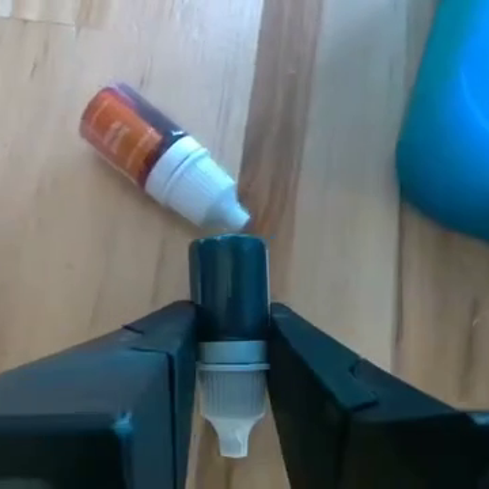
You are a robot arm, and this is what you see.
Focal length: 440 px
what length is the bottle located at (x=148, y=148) 5.0 centimetres.
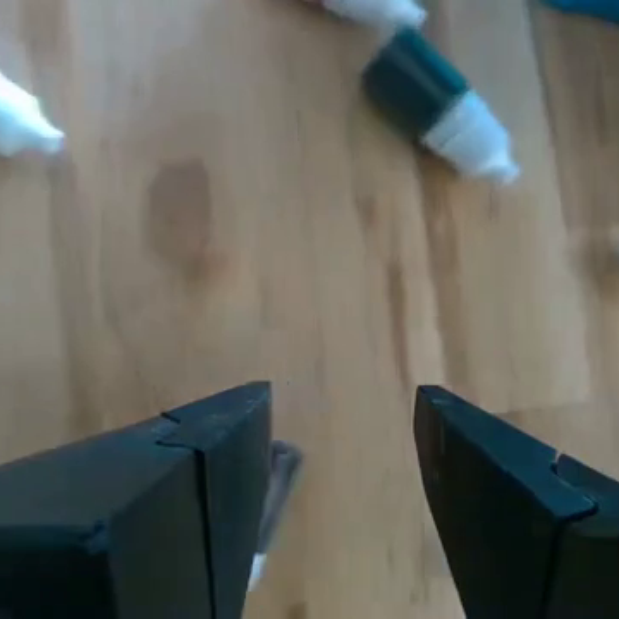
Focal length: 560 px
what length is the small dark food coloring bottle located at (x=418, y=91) 4.8 centimetres.
